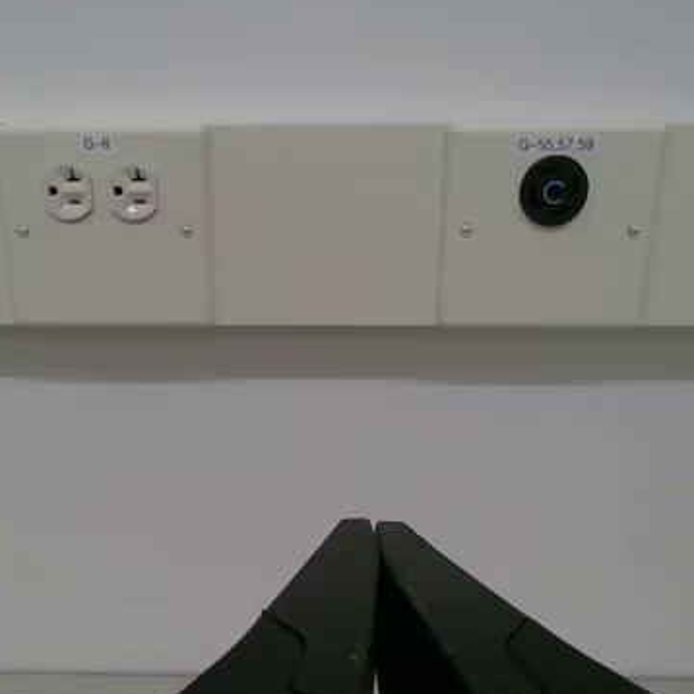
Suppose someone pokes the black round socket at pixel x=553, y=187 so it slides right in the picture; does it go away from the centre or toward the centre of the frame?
away from the centre

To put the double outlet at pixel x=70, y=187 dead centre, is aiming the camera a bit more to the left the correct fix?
yes

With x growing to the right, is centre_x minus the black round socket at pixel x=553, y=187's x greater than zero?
no

